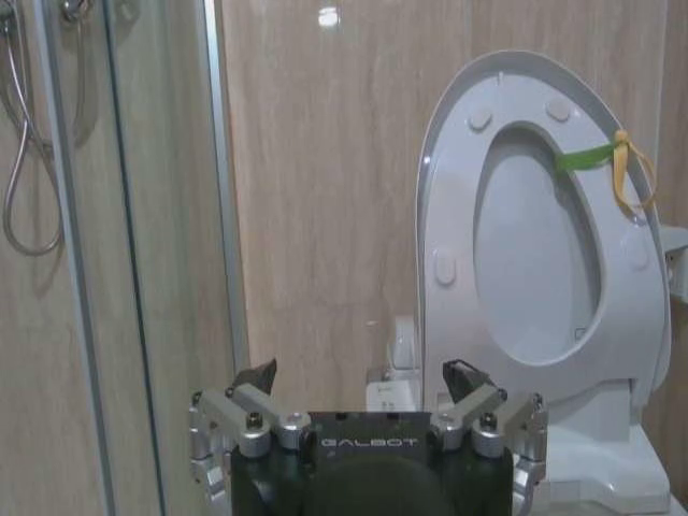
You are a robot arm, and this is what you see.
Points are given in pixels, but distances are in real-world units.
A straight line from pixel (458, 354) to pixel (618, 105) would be 68.5 cm long.
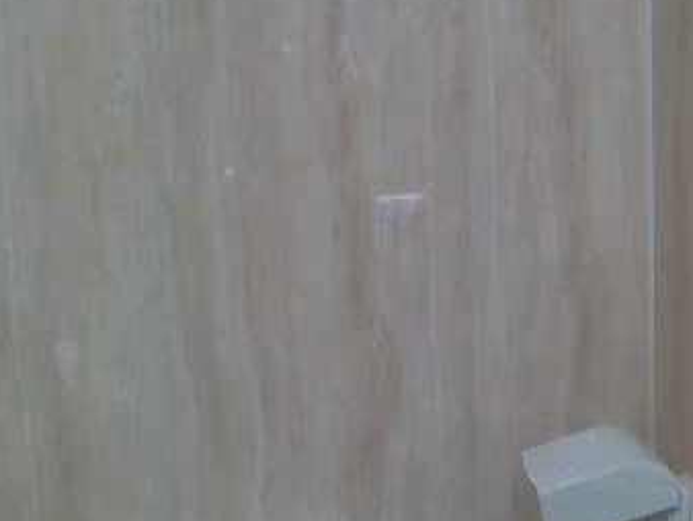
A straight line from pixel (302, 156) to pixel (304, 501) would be 24.8 cm long.
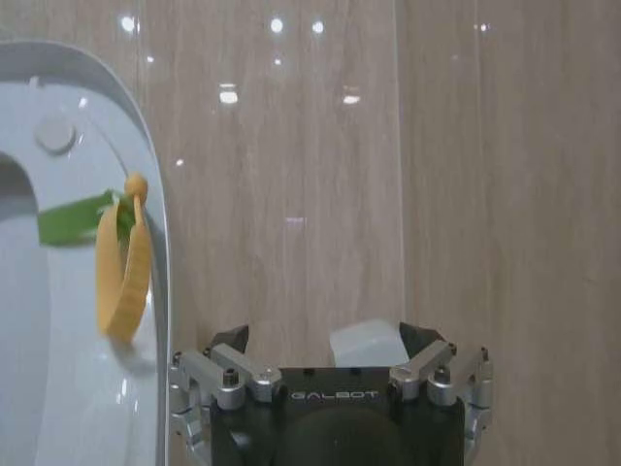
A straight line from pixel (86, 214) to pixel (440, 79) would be 42.3 cm long.
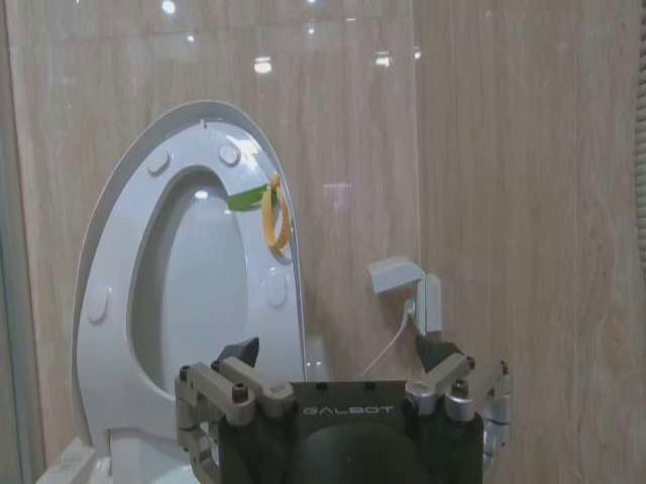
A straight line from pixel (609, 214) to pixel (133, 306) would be 62.6 cm long.
